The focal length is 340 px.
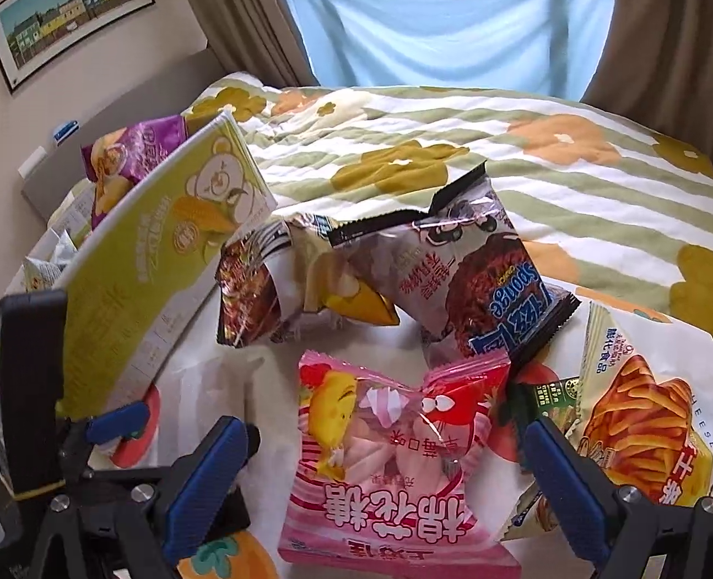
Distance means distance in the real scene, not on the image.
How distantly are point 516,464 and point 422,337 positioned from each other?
8.7 cm

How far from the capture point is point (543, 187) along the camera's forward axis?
20.77 inches

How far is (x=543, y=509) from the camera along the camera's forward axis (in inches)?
3.41

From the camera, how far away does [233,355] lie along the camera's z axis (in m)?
0.229

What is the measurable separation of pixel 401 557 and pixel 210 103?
137.2 cm

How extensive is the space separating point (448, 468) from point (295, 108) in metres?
1.193

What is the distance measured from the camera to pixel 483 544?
0.090 m

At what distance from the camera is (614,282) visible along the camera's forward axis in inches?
14.69

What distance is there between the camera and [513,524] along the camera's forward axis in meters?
0.091

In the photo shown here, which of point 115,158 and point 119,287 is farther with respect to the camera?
point 115,158

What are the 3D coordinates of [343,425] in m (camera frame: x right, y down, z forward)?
(-0.006, 0.054, 0.127)

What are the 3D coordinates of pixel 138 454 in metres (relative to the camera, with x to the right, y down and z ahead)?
(-0.169, 0.118, 0.196)

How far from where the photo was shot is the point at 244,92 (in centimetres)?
108.8

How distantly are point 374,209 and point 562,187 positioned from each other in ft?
1.147

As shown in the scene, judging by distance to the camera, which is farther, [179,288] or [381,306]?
[179,288]

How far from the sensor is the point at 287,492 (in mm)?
158

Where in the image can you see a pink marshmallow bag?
(393, 468)

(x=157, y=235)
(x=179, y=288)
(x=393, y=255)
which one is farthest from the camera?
(x=179, y=288)
